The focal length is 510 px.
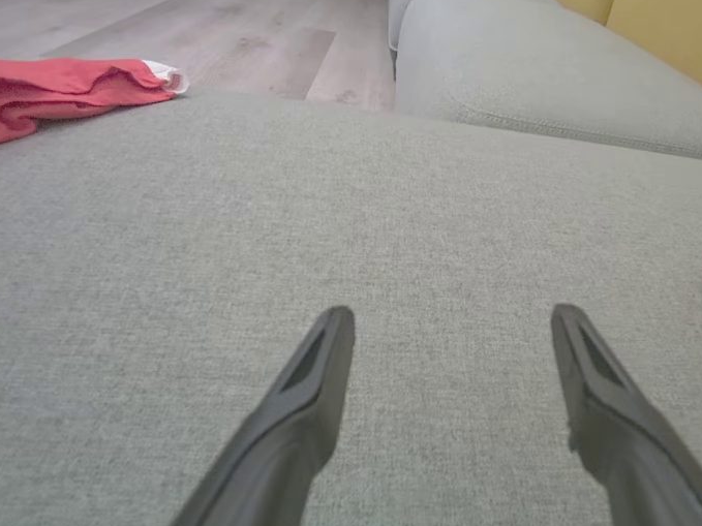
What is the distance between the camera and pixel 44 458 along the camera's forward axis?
16.1 cm

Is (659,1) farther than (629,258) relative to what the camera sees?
Yes

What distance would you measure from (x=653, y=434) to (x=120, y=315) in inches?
7.42

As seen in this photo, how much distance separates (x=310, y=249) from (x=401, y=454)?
110 mm

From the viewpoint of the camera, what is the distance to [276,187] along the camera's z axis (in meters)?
0.29

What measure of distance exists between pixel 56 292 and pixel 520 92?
58.0 cm

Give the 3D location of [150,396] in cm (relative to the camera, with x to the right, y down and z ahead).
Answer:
(-6.4, 4.4, 17.7)

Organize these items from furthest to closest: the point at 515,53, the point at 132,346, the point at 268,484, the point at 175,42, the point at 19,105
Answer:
the point at 175,42 > the point at 515,53 > the point at 19,105 > the point at 132,346 > the point at 268,484

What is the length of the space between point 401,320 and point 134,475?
0.10 meters

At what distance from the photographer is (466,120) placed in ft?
2.04

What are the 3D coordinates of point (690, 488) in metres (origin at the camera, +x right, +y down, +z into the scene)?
(0.043, 0.029, 0.057)

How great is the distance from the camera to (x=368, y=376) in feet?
0.61

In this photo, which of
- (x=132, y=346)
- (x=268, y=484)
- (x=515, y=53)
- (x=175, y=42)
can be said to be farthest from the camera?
(x=175, y=42)

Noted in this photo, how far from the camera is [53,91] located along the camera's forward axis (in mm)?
336

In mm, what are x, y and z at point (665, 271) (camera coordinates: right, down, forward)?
(168, 4, 245)

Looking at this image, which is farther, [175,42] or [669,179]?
[175,42]

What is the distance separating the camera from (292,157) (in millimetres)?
319

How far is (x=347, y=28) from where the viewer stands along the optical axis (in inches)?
94.39

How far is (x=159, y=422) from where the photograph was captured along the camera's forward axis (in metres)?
0.17

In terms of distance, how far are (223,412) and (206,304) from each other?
52 millimetres

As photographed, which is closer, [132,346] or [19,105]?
[132,346]

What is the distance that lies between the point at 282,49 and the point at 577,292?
1949 mm

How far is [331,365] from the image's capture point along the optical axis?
8.9 cm
